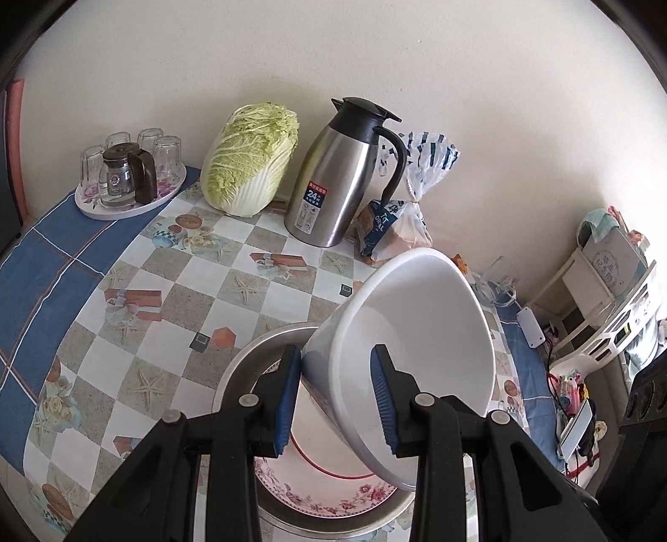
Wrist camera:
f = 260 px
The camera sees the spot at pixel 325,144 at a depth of 388 mm.
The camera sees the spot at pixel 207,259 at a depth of 369 mm.
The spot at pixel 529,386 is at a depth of 430 mm.
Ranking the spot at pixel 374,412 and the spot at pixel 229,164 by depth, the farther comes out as the spot at pixel 229,164.
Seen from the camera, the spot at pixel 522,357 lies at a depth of 495 mm.
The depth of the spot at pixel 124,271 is 290 mm.
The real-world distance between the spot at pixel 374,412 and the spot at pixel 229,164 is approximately 390 mm.
